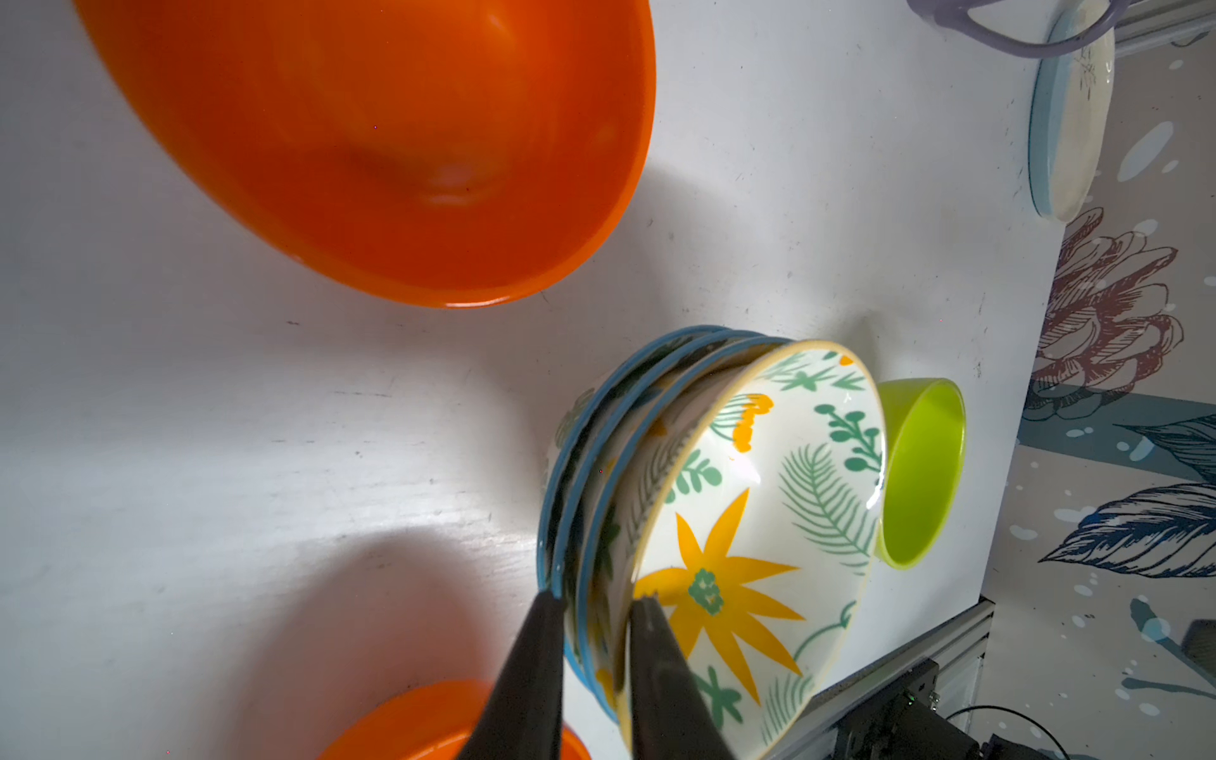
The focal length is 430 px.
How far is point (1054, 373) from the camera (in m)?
0.580
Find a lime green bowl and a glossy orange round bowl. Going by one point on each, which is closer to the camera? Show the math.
Lime green bowl: at (926, 429), depth ≈ 28.3 cm
Glossy orange round bowl: at (424, 140), depth ≈ 12.9 cm
Comparison: 12.9 < 28.3
Answer: glossy orange round bowl
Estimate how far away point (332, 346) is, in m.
0.134
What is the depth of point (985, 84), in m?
0.356
